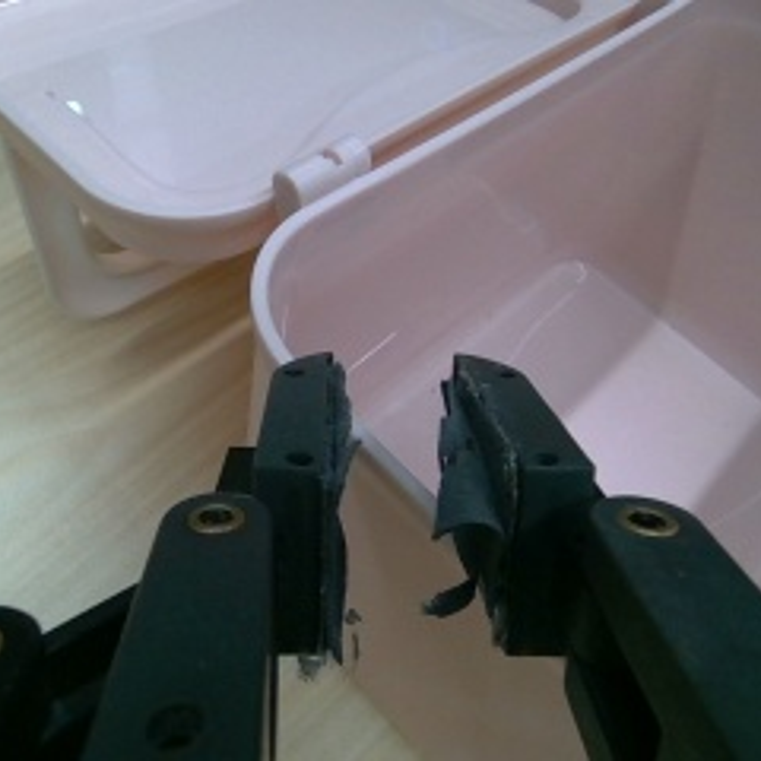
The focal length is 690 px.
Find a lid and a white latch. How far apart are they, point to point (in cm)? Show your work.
Lid: at (166, 99), depth ≈ 19.3 cm
White latch: at (309, 179), depth ≈ 13.2 cm
Offset in the image plane ≈ 5.9 cm
Depth offset = 19.3 - 13.2 = 6.1 cm
Total distance = √(offset in the image plane² + depth offset²) = √(5.9² + 6.1²) = 8.5 cm
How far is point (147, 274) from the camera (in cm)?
24.5
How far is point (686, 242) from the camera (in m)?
0.276
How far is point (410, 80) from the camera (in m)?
0.203
